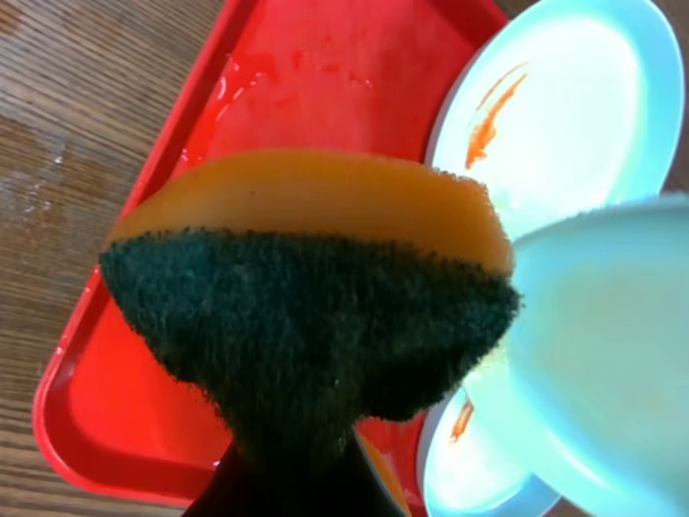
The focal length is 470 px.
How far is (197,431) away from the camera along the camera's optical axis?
236 millimetres

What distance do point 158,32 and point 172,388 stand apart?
16.2 cm

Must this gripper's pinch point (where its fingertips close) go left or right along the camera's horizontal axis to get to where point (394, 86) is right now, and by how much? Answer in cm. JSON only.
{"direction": "right", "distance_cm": 3.5}

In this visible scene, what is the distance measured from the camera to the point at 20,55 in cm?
16.2

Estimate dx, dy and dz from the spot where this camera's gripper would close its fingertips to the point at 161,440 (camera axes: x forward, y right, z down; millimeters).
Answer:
(132, -82, 58)

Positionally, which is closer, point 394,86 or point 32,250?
point 32,250

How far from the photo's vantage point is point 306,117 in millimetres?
222

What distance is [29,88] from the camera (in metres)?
0.165

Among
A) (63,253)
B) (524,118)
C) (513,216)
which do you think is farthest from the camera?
(513,216)

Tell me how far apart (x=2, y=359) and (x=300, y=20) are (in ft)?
0.648

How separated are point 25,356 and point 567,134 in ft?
1.040

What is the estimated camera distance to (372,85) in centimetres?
23.5

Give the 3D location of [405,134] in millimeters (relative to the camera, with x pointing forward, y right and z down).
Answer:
(252, 32, -66)

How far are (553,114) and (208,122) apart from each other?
0.662 feet

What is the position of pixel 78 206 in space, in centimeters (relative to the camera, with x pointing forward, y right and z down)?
(18.4, -11.1, -2.2)

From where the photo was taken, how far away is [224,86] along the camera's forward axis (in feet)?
0.655

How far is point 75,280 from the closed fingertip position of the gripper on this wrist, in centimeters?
14.5

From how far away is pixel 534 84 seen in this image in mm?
268

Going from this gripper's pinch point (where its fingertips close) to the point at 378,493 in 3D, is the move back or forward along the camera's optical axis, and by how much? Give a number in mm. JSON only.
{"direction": "back", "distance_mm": 34}

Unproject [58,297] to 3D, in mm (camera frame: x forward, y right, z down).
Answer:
(188, -123, 17)

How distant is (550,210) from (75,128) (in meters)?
0.277

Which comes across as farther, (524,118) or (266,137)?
(524,118)

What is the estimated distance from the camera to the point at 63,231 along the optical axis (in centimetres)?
18.3

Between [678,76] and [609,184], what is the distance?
6.9cm

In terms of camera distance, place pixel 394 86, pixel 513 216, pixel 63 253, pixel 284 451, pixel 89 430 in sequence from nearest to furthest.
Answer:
pixel 284 451 < pixel 63 253 < pixel 89 430 < pixel 394 86 < pixel 513 216

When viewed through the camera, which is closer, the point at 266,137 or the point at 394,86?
the point at 266,137

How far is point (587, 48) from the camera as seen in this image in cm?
26.7
